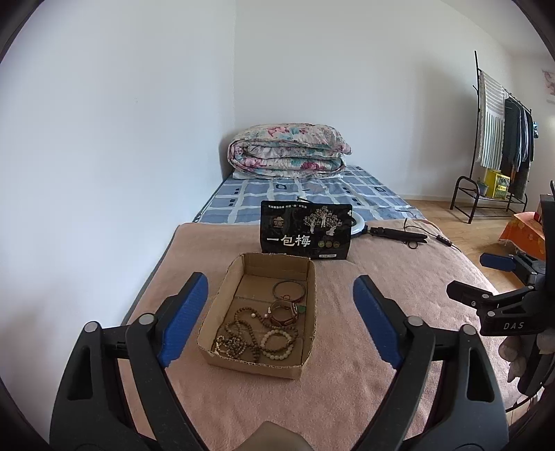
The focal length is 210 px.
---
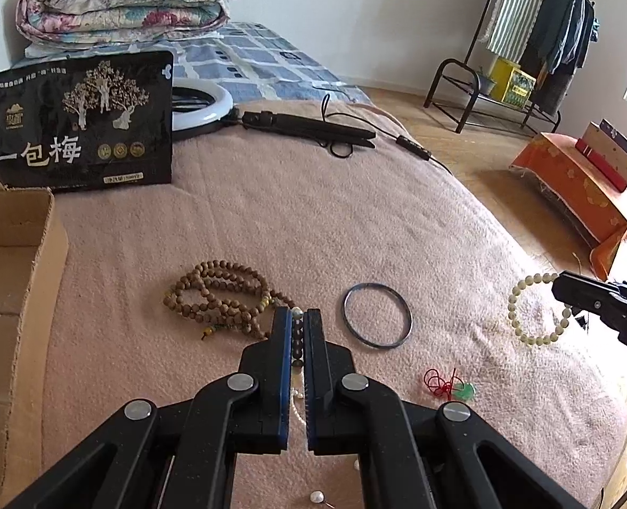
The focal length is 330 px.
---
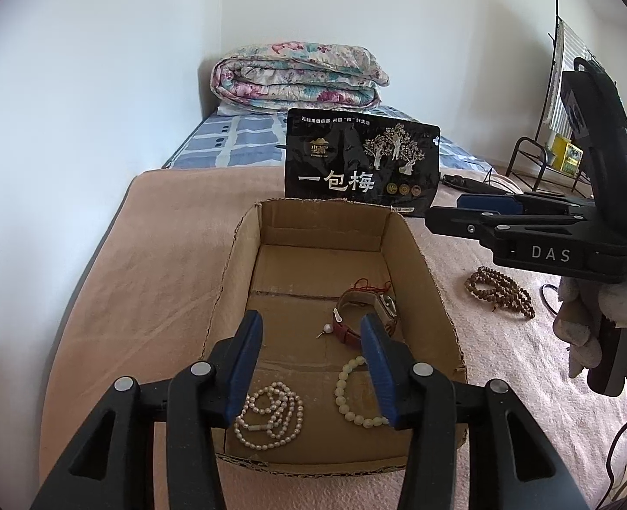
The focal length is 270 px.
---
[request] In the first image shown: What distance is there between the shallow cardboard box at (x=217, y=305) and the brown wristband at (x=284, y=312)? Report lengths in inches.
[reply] I get 5 inches.
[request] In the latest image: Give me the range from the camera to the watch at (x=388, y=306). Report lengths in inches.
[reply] I'd say 10 inches.
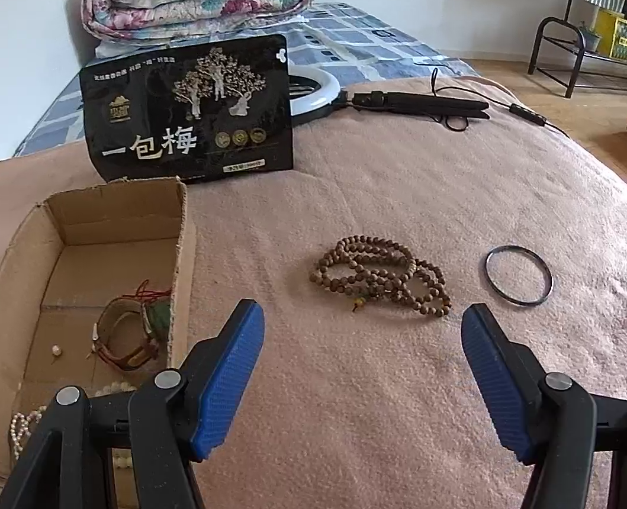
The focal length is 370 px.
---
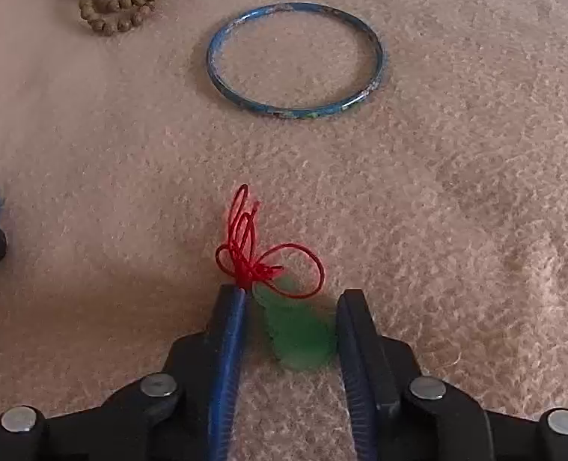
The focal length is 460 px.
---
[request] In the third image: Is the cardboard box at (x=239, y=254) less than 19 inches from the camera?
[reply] Yes.
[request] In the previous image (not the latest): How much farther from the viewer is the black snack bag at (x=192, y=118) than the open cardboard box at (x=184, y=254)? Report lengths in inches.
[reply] It's 4 inches deeper.
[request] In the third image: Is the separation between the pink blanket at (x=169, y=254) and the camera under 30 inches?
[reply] Yes.
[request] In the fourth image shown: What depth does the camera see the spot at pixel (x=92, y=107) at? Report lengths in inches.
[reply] About 13 inches from the camera.
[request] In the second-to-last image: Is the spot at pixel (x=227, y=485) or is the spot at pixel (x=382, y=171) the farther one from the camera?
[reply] The spot at pixel (x=382, y=171) lies farther out.
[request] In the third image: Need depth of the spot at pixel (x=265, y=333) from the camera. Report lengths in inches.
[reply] The depth is 9 inches.
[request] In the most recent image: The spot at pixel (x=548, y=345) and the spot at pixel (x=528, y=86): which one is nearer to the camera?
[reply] The spot at pixel (x=548, y=345) is closer to the camera.
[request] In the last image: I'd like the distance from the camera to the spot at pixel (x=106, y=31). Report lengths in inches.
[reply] That's 7 inches.
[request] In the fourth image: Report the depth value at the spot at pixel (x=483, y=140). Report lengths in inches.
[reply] About 18 inches.
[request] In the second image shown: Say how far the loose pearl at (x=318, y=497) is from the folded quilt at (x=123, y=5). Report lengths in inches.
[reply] approx 47 inches
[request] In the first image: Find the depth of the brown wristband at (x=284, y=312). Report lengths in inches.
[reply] Around 16 inches.
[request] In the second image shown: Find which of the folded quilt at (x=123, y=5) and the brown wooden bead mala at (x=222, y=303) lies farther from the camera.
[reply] The folded quilt is further.
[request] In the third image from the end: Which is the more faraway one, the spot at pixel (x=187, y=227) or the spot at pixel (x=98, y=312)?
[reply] The farther one is the spot at pixel (x=187, y=227).
